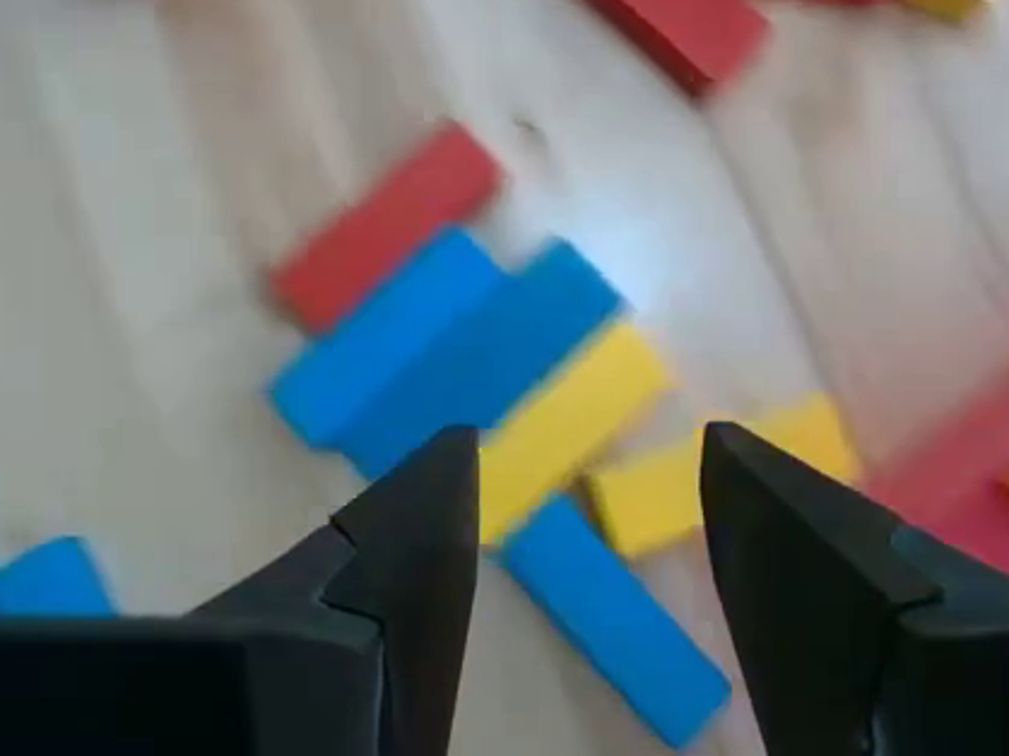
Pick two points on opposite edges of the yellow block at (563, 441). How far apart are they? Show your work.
True span: about 2.4 cm
Edge pixels: (528, 402), (584, 465)
Span in the image = sqrt((584 - 528)^2 + (465 - 402)^2) = 84 px
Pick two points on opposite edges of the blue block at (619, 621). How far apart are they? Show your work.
True span: about 2.5 cm
Edge pixels: (582, 654), (649, 595)
Span in the image = sqrt((649 - 582)^2 + (654 - 595)^2) = 89 px
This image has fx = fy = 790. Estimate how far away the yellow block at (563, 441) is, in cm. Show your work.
Distance = focal length * true span / span in the image = 790 * 2.4 / 84 = 22.6 cm
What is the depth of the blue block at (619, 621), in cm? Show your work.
Distance = focal length * true span / span in the image = 790 * 2.5 / 89 = 22.2 cm
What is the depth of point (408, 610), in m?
0.067
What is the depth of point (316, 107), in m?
0.257
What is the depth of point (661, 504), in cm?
22.6
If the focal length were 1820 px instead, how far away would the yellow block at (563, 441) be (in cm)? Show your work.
Distance = focal length * true span / span in the image = 1820 * 2.4 / 84 = 52.0 cm
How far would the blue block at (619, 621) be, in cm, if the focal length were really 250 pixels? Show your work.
Distance = focal length * true span / span in the image = 250 * 2.5 / 89 = 7.0 cm
